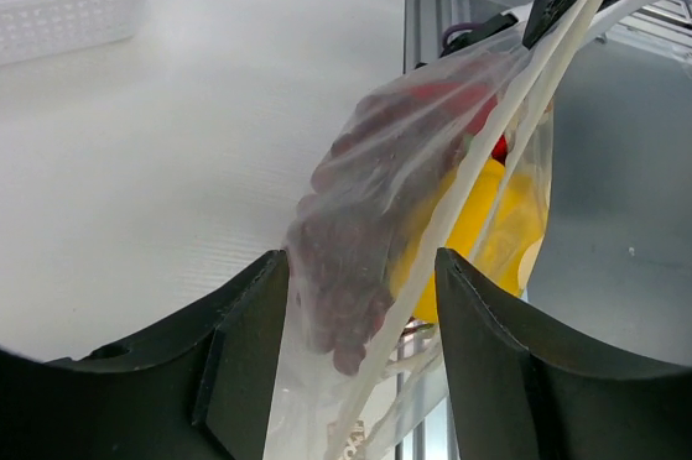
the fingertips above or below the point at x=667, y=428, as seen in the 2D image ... above
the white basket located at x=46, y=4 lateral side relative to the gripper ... left
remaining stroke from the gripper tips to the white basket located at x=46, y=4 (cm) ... 25.8
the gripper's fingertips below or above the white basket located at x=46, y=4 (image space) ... below
